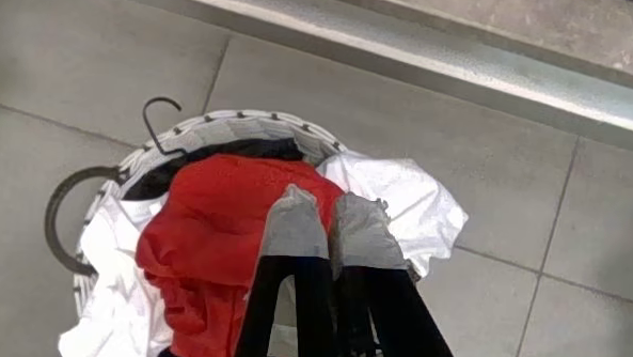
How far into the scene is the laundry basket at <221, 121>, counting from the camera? 81.0 cm
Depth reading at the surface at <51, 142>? 113.5 cm
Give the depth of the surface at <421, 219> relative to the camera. 76.5 cm
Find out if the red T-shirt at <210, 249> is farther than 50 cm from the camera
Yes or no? yes
